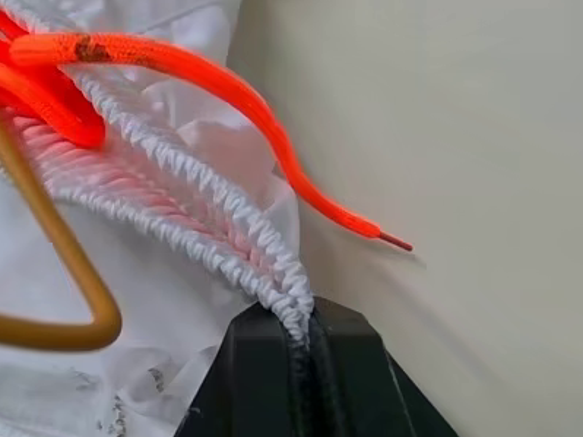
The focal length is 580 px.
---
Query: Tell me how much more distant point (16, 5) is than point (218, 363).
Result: 3.6 cm
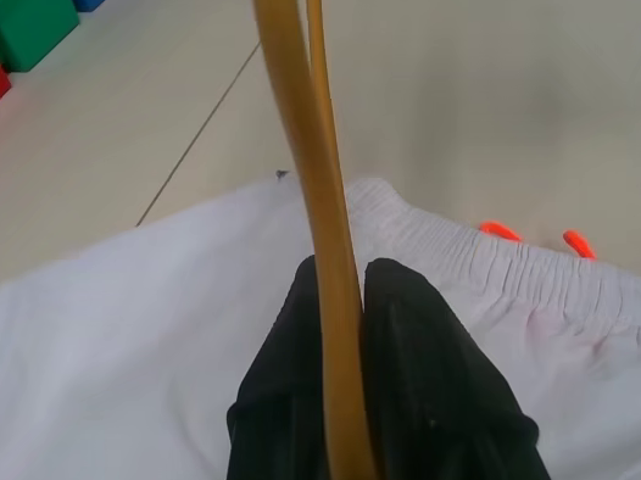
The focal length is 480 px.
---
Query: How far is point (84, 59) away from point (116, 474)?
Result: 40.5 cm
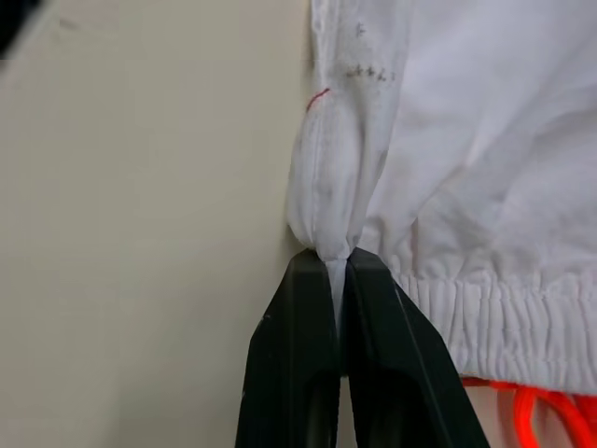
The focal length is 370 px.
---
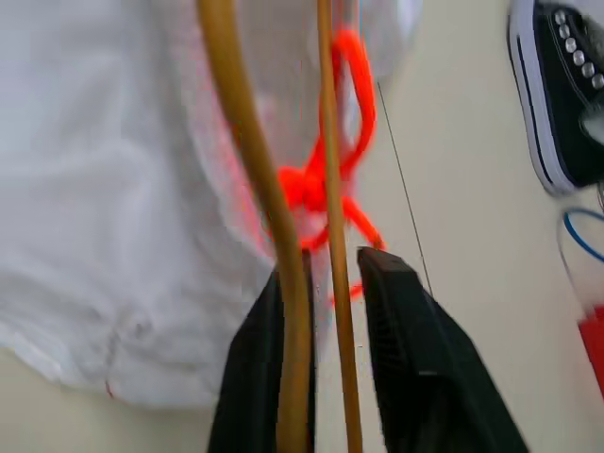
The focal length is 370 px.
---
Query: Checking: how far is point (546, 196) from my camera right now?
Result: 40.8 cm
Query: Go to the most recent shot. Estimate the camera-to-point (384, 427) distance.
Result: 7.2 cm
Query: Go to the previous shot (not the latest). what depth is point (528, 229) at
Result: 9.8 cm
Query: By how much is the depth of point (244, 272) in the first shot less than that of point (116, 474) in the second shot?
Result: 10.7 cm
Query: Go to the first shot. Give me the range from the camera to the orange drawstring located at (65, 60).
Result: 9.8 cm
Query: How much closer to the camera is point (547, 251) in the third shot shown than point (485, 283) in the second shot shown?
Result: 15.0 cm
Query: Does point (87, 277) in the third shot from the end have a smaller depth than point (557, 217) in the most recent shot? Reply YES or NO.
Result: YES
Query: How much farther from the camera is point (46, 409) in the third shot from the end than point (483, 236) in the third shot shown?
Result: 12.2 cm
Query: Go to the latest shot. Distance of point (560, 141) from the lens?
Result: 38.7 cm
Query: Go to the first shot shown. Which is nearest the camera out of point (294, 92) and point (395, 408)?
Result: Point (395, 408)
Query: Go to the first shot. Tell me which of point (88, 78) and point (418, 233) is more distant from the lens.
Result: Point (418, 233)
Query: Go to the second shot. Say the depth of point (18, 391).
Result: 22.5 cm
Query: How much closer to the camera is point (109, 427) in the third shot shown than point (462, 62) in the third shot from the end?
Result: 30.3 cm
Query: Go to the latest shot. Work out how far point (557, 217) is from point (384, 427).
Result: 43.6 cm
